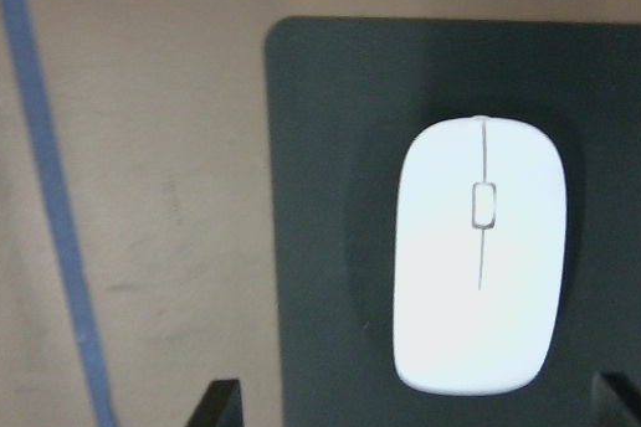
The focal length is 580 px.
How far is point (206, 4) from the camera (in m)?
0.192
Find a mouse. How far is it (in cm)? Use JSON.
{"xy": [481, 199], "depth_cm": 19.1}
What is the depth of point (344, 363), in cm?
24.0
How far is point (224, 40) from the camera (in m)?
0.196
